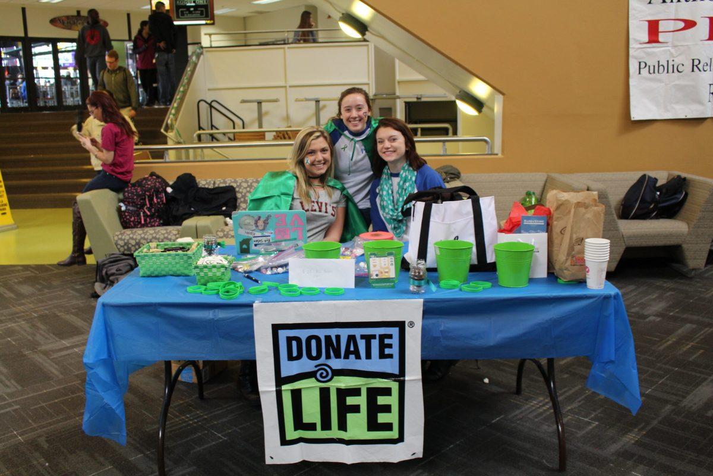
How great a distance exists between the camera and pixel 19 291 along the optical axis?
4848mm

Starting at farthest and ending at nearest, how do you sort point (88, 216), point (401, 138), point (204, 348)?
point (88, 216) > point (401, 138) > point (204, 348)

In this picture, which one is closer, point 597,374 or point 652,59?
point 597,374

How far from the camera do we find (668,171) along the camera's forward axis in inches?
211

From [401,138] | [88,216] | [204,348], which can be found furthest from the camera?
[88,216]

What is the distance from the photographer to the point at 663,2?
17.0 ft

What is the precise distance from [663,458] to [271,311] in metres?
1.54

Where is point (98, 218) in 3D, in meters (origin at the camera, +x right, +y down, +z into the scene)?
(-1.96, -0.15, 4.83)

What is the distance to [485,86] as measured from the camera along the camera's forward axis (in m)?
5.61

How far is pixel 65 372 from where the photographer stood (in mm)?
3283

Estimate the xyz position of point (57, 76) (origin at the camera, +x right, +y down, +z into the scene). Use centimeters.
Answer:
(-719, -387, 1531)

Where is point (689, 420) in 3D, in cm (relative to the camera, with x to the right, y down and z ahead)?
(137, 75, 263)

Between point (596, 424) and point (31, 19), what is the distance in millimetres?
16186

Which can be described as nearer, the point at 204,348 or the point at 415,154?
the point at 204,348

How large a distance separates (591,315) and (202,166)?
13.8 ft

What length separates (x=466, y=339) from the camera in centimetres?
208

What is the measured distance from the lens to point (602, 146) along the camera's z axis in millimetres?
5496

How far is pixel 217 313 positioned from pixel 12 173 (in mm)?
9538

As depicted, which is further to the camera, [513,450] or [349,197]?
[349,197]

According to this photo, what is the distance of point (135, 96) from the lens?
353 inches

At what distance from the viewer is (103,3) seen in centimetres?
1528

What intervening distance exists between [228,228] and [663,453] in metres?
3.30

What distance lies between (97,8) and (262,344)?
53.1ft
